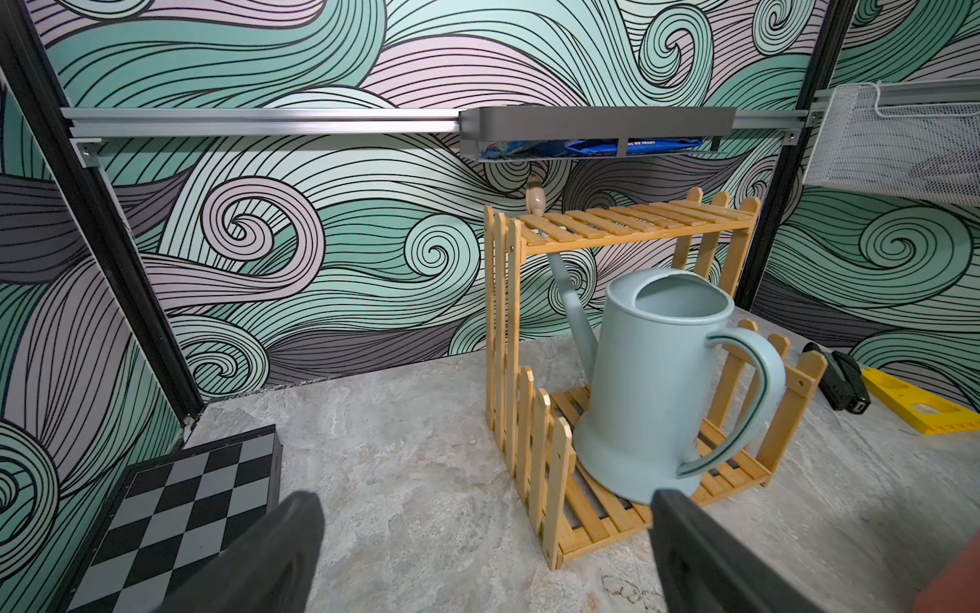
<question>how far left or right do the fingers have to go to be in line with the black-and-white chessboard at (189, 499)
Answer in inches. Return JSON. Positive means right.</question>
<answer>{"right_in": -12.3}</answer>
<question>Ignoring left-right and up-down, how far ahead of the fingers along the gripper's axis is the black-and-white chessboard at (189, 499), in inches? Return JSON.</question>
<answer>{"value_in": 7.1}</answer>
